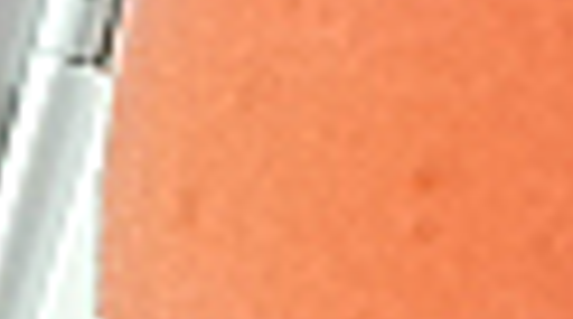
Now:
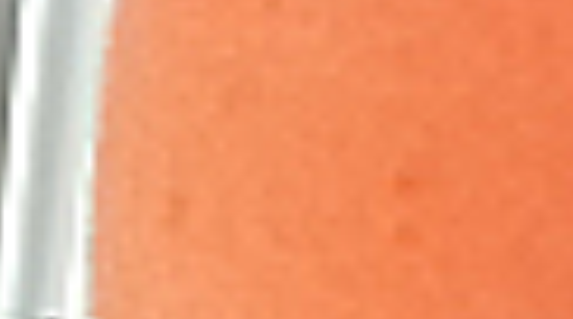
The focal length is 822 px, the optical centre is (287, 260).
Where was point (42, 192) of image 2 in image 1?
[10, 285]
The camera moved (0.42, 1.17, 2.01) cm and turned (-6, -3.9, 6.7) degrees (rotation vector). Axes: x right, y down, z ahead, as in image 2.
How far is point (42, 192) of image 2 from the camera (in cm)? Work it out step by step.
Same point in image 1: (10, 285)
Lens distortion: small
Corrected for the turn = (10, 285) rotated by (6, 3.9, -6.7) degrees = (71, 228)
Shift in y = 228 - 192 = 36 px
Pixels from centre = 228 - 260 = -32 px
Depth = (focal length * move down - pixels from centre * move ahead) / shift = (822 * 1.17 - (-32) * 2.01) / 36 = (961.74 - (-64.32)) / 36 = 1026.06 / 36 = 28.5 cm
